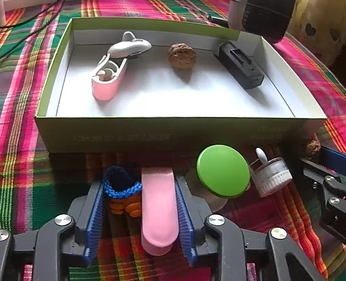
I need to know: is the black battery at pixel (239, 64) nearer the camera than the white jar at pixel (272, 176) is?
Nope.
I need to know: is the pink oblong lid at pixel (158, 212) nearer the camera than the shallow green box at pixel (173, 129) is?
Yep.
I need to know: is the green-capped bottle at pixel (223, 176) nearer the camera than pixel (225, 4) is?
Yep.
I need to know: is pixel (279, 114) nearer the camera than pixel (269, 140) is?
Nope.
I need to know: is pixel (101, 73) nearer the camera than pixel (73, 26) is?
Yep.
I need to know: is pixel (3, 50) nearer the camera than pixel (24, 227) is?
Nope.
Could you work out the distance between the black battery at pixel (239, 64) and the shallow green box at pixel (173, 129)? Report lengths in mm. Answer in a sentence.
The straight-line distance between the black battery at pixel (239, 64) and the shallow green box at pixel (173, 129) is 136 mm.
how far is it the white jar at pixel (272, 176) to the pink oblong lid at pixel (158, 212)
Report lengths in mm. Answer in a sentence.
The distance separating the white jar at pixel (272, 176) and the pink oblong lid at pixel (158, 212) is roughly 78 mm.
